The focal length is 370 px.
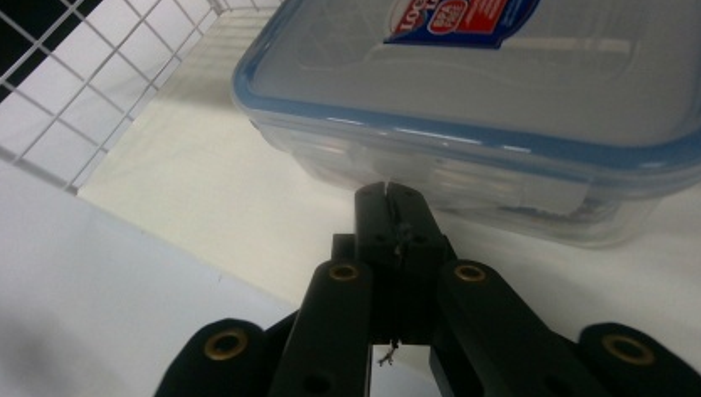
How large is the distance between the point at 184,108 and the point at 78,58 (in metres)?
0.222

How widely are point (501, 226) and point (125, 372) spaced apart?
0.527 feet

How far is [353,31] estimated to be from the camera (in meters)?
0.111

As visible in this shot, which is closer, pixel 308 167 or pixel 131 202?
pixel 308 167

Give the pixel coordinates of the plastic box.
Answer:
(498, 123)

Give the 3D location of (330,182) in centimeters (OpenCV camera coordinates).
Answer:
(-0.8, -0.6, 14.6)

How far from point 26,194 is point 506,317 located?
0.314m

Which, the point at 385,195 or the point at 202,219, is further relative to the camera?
the point at 202,219

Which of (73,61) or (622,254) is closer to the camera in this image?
(622,254)

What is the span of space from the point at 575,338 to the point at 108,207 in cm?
21.0

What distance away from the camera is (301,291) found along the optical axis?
0.128 meters

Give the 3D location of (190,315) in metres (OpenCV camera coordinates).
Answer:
(-0.069, 0.050, 0.156)

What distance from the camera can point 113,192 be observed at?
0.194m

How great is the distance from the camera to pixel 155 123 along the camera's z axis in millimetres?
214

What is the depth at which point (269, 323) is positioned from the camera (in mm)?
135

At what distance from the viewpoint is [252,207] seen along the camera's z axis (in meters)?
0.155

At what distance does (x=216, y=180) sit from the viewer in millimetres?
171

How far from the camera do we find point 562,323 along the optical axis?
3.86 inches
